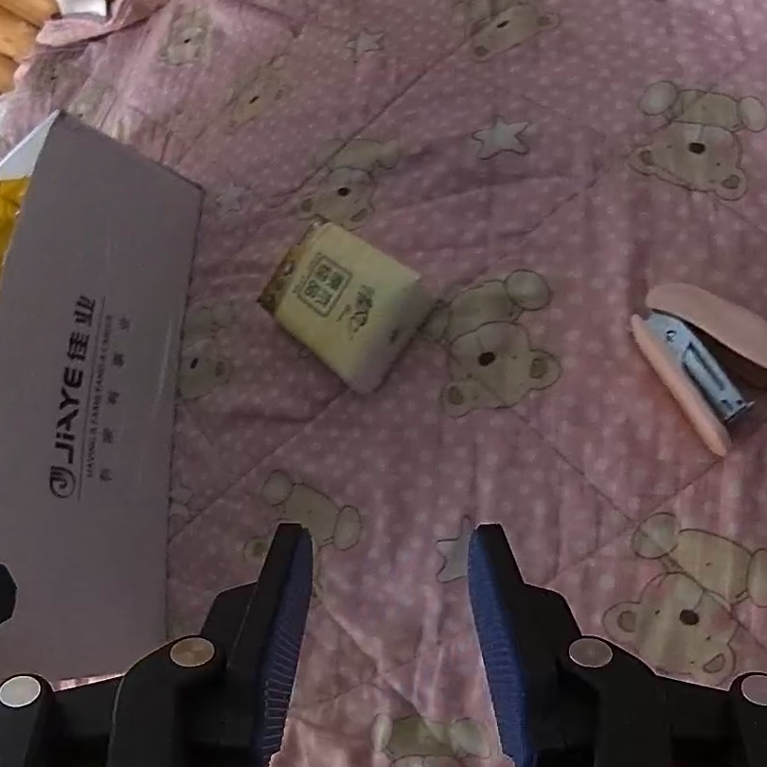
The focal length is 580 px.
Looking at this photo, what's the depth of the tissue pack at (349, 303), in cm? about 24.9cm
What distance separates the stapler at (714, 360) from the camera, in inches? about 7.0in
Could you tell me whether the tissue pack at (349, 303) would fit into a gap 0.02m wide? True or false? false
